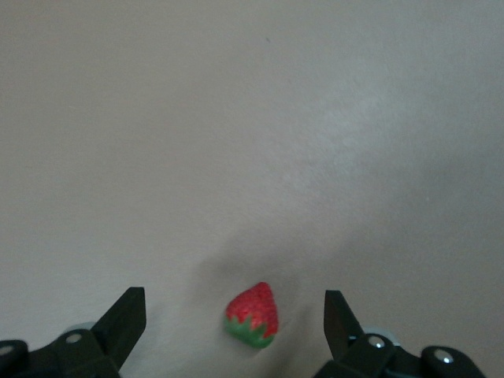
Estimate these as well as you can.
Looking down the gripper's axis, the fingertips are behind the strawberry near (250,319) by 1.1 centimetres.
